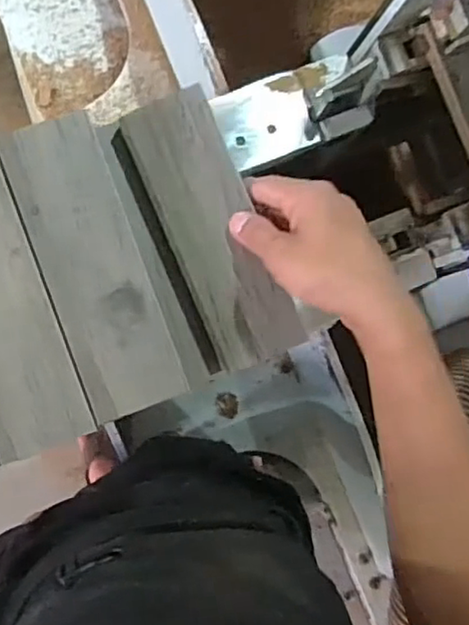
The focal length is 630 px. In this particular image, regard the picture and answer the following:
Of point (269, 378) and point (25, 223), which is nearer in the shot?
point (25, 223)

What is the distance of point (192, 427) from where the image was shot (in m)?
0.794

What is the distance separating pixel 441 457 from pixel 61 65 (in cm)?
71.5

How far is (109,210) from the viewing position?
42.2 centimetres

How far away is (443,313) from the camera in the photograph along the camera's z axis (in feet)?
2.502

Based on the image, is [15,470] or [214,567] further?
[15,470]

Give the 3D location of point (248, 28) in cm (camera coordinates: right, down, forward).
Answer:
(1.3, -36.1, 84.0)

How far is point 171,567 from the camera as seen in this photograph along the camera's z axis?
394mm

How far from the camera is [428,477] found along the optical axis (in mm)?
395

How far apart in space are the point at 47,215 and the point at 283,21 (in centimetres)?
55.1

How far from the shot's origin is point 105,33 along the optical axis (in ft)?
2.845

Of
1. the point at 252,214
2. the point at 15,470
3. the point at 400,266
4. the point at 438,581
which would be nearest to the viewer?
the point at 438,581

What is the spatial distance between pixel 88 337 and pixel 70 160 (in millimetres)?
118

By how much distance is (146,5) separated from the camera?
0.829 m

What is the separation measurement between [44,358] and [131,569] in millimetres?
150

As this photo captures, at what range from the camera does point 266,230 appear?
0.439 meters

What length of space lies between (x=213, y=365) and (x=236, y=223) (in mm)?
105

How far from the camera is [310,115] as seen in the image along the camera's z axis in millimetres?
666

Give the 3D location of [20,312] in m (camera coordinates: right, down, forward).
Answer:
(-0.142, 0.000, 0.404)

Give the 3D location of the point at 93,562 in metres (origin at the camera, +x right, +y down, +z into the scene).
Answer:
(-0.098, 0.172, 0.418)

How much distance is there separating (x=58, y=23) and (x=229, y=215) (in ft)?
1.813

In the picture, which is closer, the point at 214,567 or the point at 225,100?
the point at 214,567

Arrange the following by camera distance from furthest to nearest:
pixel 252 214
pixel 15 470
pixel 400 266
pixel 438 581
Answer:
pixel 15 470, pixel 400 266, pixel 252 214, pixel 438 581
